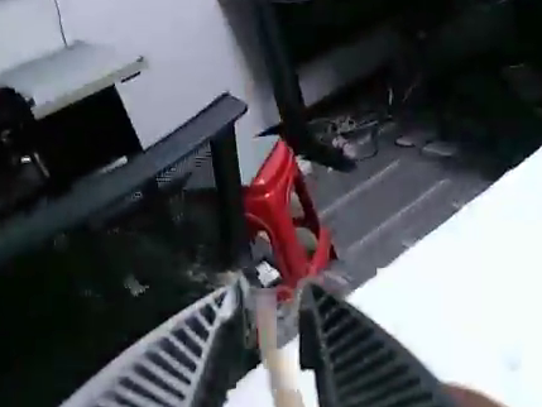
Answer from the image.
the point at (x=475, y=113)/the point at (x=284, y=113) farther from lens - The point at (x=284, y=113)
proximity winner the point at (x=449, y=368) vs the point at (x=202, y=221) - The point at (x=449, y=368)
3D dist the point at (x=449, y=368) to the point at (x=202, y=221) - 0.3 m
farther from camera (the point at (x=456, y=186) vs the point at (x=167, y=118)) - The point at (x=167, y=118)
